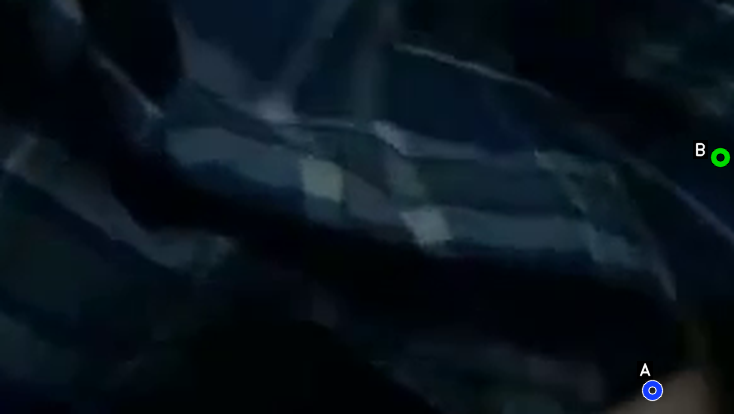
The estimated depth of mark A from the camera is 18.1 centimeters.
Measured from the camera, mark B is 18.1 centimeters away.
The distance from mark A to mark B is 4.9 centimeters.
